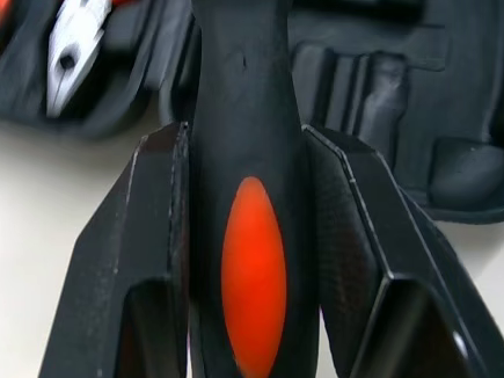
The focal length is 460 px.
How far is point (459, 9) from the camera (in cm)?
18.7
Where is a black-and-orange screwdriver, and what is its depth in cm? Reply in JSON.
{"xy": [254, 268], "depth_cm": 7.3}
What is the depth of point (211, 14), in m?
0.093
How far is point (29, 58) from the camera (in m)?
0.192
